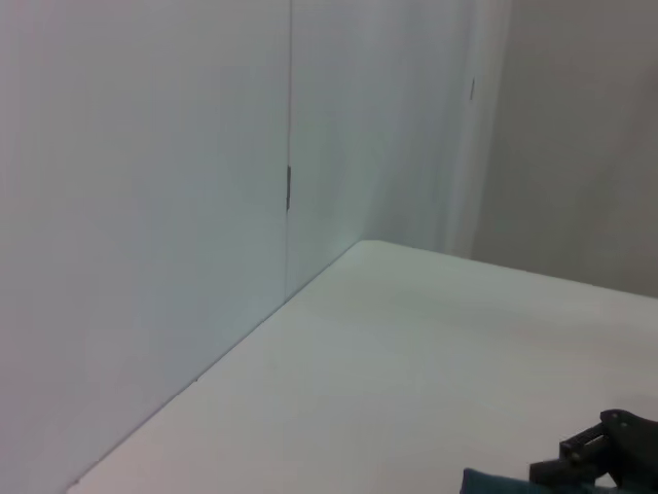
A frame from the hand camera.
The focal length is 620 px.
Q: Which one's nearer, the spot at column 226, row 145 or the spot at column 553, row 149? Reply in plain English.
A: Of the spot at column 226, row 145 and the spot at column 553, row 149, the lower depth value goes to the spot at column 226, row 145.
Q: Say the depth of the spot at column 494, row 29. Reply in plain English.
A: The picture puts the spot at column 494, row 29 at a depth of 116.9cm.
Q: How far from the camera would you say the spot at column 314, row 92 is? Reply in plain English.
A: In camera coordinates, the spot at column 314, row 92 has a depth of 55.3cm.
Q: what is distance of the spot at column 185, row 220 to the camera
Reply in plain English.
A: The camera's distance to the spot at column 185, row 220 comes out to 42.5cm.
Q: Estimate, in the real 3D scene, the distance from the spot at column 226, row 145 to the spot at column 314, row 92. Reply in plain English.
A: The distance from the spot at column 226, row 145 to the spot at column 314, row 92 is 13.8cm.
